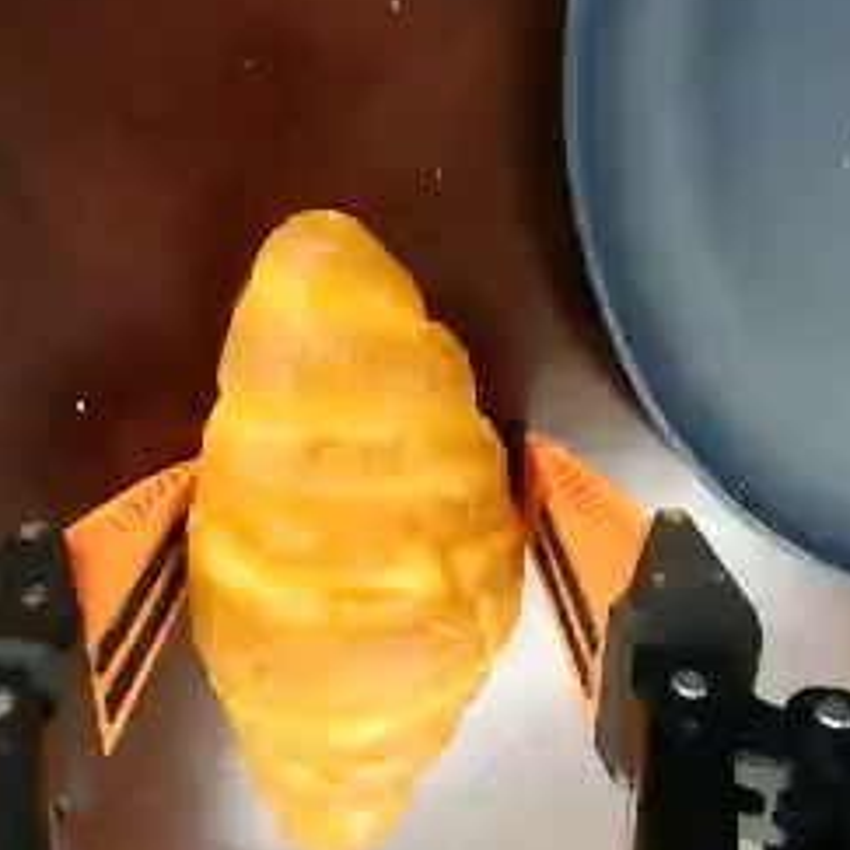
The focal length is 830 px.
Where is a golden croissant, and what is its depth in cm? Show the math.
Location: (355, 543)
Edge pixels: (190, 536), (519, 536)
Apparent span = 519 - 190 = 329 px
Actual span ~ 6.3 cm
Distance = focal length * actual span / apparent span = 830 * 6.3 / 329 = 15.9 cm
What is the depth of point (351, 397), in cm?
14.9
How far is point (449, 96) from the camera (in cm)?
17.0
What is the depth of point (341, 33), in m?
0.164
